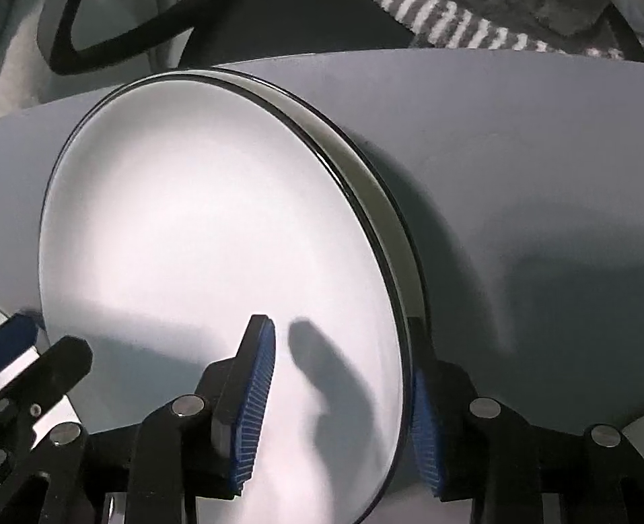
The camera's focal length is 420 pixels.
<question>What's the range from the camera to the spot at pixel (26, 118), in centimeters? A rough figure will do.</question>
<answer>19 centimeters</answer>
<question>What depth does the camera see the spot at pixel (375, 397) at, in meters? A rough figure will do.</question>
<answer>0.12 meters</answer>
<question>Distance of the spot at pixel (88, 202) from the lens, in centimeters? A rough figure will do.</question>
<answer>15 centimeters</answer>
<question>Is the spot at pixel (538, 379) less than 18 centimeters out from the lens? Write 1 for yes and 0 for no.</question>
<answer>1</answer>
